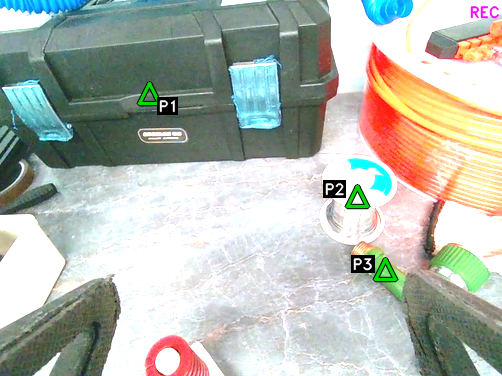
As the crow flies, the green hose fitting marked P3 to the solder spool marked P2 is 7cm.
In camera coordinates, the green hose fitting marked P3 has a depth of 26cm.
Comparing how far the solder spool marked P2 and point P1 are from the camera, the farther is point P1.
